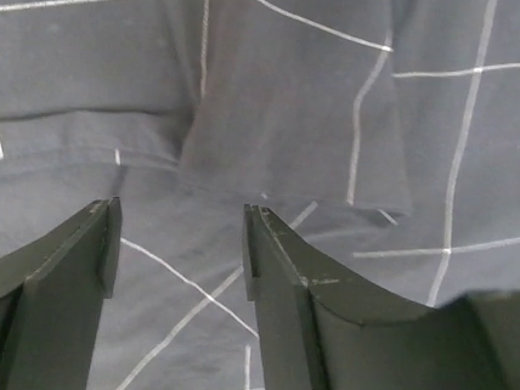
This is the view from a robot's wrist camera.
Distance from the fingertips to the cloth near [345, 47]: 9.5cm.
